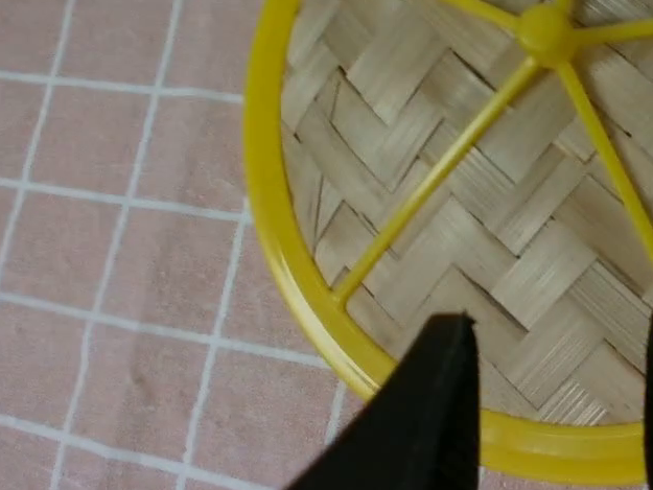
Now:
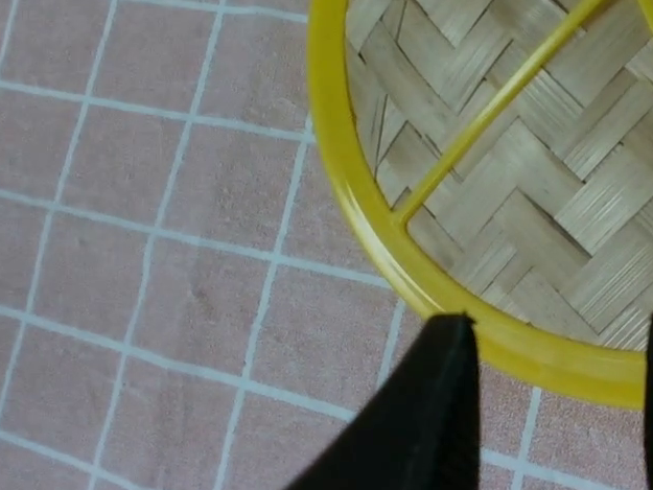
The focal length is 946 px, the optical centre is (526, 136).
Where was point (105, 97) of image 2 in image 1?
[41, 182]
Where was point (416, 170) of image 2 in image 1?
[353, 249]
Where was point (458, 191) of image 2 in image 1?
[395, 269]
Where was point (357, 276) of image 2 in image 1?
[298, 357]
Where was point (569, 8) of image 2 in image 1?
[497, 87]
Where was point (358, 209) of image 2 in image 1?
[296, 288]
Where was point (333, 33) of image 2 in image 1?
[268, 112]
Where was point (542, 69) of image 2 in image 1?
[474, 146]
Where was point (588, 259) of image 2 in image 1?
[525, 334]
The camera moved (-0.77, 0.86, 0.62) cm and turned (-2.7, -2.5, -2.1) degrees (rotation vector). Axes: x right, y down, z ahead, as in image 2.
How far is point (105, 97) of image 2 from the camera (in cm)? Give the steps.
In image 1: (41, 182)
Lens distortion: small
With the camera's turn undone = (41, 182) rotated by (2.7, 2.5, 2.1) degrees = (92, 120)
Parallax in y = 120 − 97 = 23 px
Pixels from centre = 120 − 136 = -16 px
Depth = (focal length × move down − pixels from centre × move ahead) / parallax = (946 × 0.86 − (-16) × 0.62) / 23 = (813.56 − (-9.92)) / 23 = 823.48 / 23 = 35.8 cm
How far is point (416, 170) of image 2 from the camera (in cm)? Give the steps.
In image 1: (353, 249)
Lens distortion: small
With the camera's turn undone = (353, 249) rotated by (2.7, 2.5, 2.1) degrees = (393, 198)
Parallax in y = 198 − 170 = 28 px
Pixels from centre = 198 − 136 = 62 px
Depth = (focal length × move down − pixels from centre × move ahead) / parallax = (946 × 0.86 − 62 × 0.62) / 28 = (813.56 − 38.44) / 28 = 775.12 / 28 = 27.7 cm
